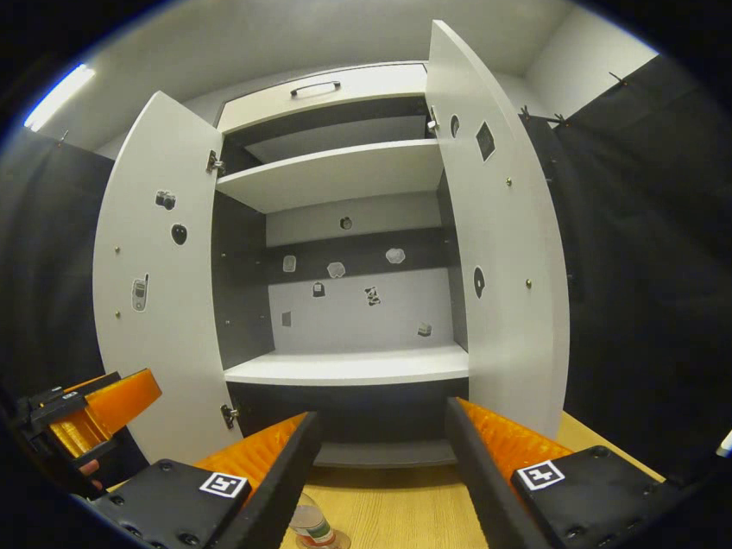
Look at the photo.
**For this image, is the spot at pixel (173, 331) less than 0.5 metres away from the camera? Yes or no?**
Yes.

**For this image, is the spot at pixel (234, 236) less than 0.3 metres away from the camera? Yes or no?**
No.

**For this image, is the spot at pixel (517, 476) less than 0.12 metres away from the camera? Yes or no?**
Yes.

